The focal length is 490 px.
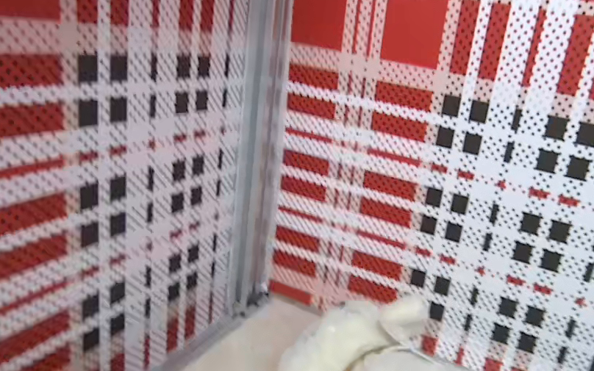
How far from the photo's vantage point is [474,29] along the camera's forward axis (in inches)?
19.14

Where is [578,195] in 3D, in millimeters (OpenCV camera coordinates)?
(285, 10, 475)

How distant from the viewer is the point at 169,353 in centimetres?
56.9

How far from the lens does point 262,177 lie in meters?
0.61

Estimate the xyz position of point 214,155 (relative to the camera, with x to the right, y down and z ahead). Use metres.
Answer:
(-0.090, -0.031, 0.572)

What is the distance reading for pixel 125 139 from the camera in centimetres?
45.8

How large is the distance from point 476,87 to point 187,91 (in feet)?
0.96

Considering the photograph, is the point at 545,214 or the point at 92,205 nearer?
the point at 92,205

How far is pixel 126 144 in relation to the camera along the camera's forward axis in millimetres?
461

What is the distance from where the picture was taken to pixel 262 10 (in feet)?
1.86

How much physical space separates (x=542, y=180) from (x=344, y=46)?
0.25 m

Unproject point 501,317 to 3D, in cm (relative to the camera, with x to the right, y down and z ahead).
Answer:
(23.3, 14.0, 54.0)

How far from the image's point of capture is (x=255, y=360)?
534mm

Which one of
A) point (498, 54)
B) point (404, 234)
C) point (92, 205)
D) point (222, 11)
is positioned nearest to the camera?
point (92, 205)

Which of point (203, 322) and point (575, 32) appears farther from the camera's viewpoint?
point (203, 322)

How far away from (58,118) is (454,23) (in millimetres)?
368

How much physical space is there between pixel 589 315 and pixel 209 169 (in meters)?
0.44

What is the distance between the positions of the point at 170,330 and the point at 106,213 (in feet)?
0.55

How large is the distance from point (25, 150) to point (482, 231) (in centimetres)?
43.3

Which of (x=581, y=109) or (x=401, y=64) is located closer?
(x=581, y=109)

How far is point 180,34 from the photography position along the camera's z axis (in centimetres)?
48.7

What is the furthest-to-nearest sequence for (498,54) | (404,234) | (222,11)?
(404,234)
(222,11)
(498,54)

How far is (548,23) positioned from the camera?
0.45 metres
